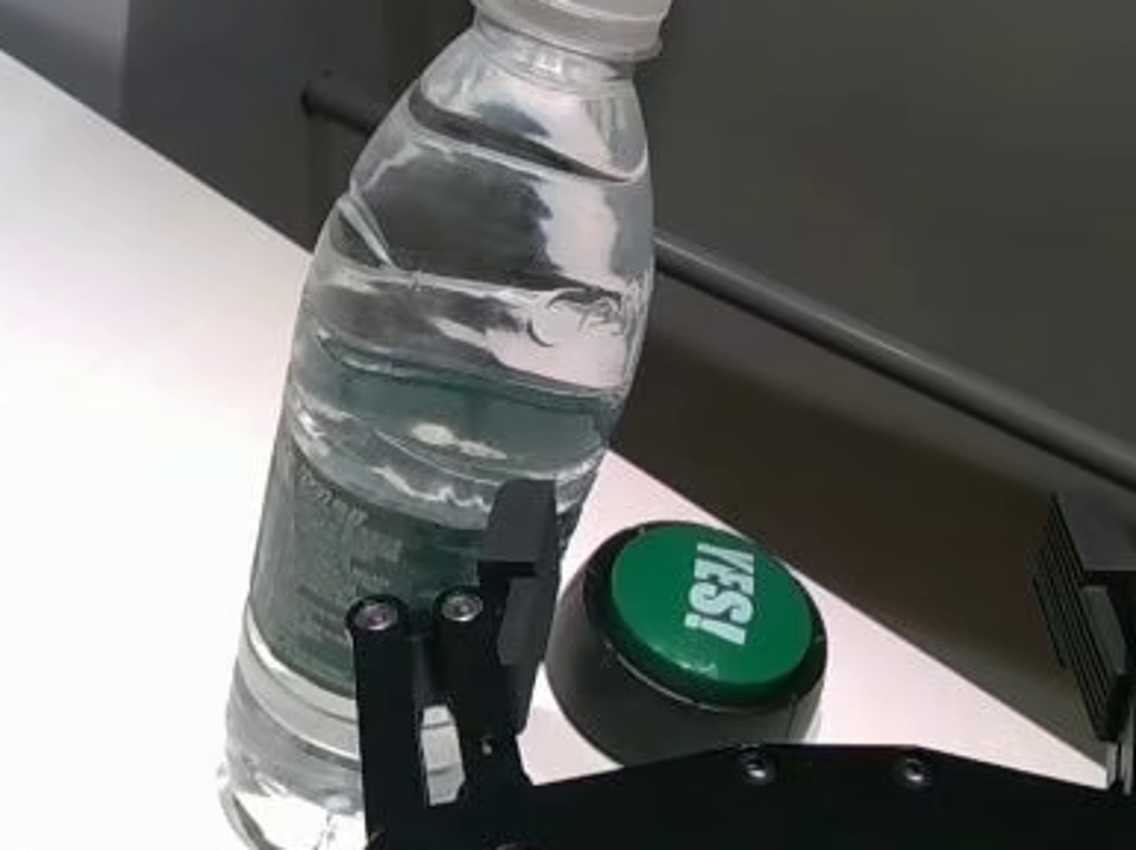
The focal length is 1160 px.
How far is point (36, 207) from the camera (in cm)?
43.7
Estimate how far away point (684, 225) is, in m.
0.868
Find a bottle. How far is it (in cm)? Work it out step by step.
Position in the image: (437, 425)
Opposite edges: (295, 330), (617, 427)
Span in pixels = sqrt((617 - 295)^2 + (427 - 330)^2) = 336 px
Real span ≈ 5.9 cm
Depth = focal length * real span / span in pixels = 1160 * 5.9 / 336 = 20.4 cm
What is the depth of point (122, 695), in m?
0.285
